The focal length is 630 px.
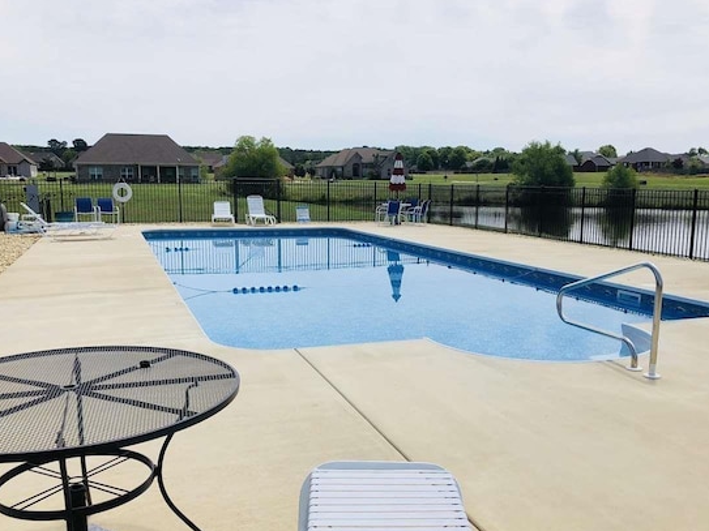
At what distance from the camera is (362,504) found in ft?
6.82

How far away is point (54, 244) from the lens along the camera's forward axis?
1297 cm

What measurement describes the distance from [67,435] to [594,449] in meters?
2.58

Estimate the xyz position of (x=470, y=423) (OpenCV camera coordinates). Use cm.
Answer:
(68, 92, 361)

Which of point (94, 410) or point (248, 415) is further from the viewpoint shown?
point (248, 415)

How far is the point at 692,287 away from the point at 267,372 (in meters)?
6.36

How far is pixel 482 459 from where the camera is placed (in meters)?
3.14

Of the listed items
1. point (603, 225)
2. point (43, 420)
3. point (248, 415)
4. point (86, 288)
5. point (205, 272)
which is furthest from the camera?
point (603, 225)

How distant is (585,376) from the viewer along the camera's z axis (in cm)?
451

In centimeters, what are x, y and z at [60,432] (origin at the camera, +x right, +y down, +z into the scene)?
(-89, 51, 190)

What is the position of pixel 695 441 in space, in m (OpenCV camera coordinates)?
(1.86, 0.96, 3.36)

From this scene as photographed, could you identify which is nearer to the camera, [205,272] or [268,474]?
[268,474]

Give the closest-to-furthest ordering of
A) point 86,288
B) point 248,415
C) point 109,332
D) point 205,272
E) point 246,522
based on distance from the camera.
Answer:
1. point 246,522
2. point 248,415
3. point 109,332
4. point 86,288
5. point 205,272

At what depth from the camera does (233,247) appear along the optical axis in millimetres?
14866

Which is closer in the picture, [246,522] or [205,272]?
[246,522]

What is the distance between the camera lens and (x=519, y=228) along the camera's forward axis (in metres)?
17.3

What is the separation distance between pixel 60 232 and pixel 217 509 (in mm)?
13806

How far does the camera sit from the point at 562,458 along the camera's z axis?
3158mm

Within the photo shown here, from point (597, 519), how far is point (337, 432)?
1.43 m

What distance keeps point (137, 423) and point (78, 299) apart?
233 inches

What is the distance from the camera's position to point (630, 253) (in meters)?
11.9

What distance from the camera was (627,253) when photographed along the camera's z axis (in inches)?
468

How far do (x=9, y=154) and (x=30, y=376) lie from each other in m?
85.3
